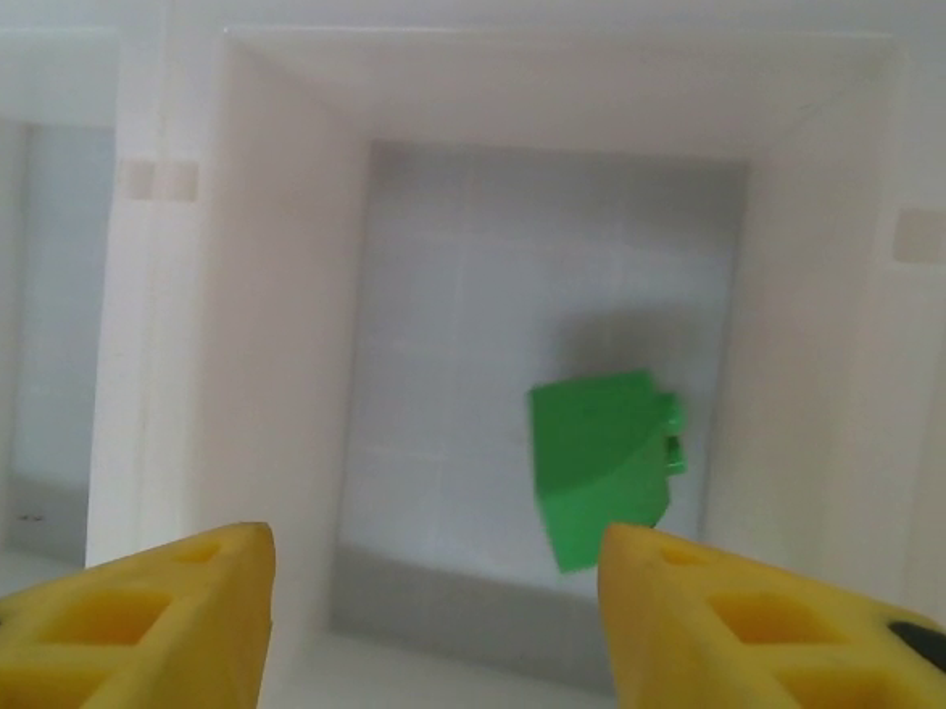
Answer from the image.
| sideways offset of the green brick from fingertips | 3.6 centimeters to the right |
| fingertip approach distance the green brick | 4.1 centimeters |
